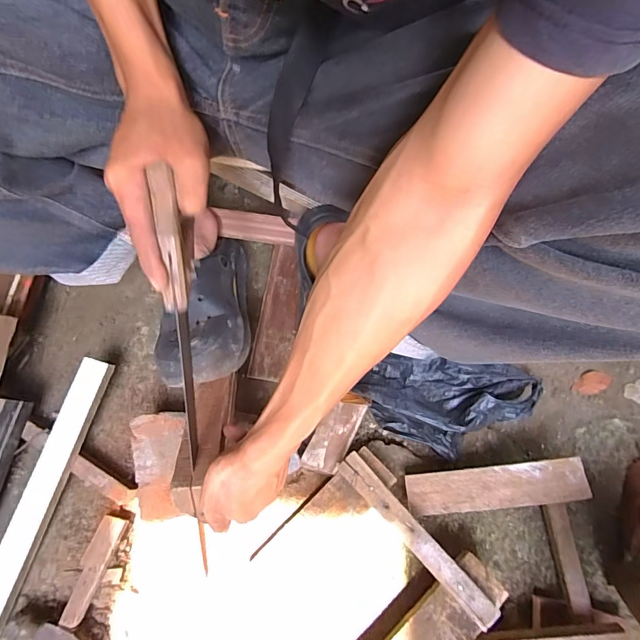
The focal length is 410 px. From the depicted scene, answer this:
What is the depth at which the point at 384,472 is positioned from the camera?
539mm

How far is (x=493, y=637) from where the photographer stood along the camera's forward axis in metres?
0.467

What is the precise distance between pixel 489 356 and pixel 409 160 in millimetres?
172

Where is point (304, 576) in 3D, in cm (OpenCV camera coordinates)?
(-1.9, 33.8, 53.5)

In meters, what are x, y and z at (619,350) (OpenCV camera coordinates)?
(0.177, 0.018, 0.237)

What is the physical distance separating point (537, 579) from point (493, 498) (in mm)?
139

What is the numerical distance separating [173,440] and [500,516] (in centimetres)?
45.7

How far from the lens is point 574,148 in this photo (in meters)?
0.201

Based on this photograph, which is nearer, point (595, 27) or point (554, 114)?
point (595, 27)

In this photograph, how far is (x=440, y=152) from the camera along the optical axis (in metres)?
0.205

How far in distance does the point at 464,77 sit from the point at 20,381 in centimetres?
69.9

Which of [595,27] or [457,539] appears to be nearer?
[595,27]

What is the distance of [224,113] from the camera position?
14.24 inches

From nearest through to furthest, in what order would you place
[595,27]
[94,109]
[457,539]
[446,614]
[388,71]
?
1. [595,27]
2. [388,71]
3. [94,109]
4. [446,614]
5. [457,539]

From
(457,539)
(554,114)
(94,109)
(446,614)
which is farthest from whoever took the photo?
(457,539)

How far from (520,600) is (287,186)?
0.659 m

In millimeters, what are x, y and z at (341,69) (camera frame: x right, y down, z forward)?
(16, -184, 305)

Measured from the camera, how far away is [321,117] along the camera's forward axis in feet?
1.033

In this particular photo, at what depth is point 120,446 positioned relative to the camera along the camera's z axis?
0.598 m

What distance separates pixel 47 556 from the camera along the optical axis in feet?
1.763

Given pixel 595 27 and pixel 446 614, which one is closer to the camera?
pixel 595 27

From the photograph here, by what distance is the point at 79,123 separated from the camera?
360 mm

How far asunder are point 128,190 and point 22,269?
0.627ft
